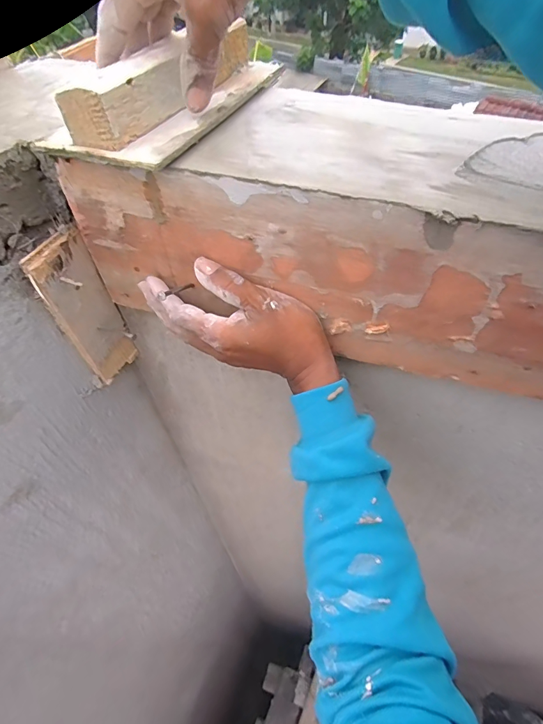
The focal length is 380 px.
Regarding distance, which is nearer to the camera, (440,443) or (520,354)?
(520,354)

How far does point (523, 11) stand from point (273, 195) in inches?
5.75

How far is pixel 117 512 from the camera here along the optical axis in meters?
0.563

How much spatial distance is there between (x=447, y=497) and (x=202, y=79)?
1.769ft

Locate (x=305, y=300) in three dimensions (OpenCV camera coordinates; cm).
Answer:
(2.7, -4.9, 30.4)

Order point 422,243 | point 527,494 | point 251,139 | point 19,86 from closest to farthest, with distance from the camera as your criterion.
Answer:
1. point 422,243
2. point 251,139
3. point 19,86
4. point 527,494

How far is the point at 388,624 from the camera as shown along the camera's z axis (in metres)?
0.262

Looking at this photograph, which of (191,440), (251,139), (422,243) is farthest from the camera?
(191,440)

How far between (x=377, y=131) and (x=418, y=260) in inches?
4.27

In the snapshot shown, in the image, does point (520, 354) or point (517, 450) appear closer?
point (520, 354)

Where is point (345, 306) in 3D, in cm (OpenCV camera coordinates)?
(5.8, -4.3, 29.7)

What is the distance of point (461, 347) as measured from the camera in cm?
29.4

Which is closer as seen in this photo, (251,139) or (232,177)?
(232,177)

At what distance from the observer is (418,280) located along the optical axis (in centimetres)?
25.9

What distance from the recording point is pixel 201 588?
3.858ft

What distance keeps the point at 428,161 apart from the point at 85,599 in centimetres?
67.7

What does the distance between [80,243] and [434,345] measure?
30.7 centimetres

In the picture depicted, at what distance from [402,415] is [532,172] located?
0.801ft

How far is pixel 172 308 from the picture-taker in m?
0.303

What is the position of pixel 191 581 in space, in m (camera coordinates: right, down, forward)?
(-0.221, 0.606, 1.055)

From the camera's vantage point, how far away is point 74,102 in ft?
0.757

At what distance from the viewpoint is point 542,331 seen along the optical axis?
0.855 feet

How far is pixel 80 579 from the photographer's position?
1.741ft
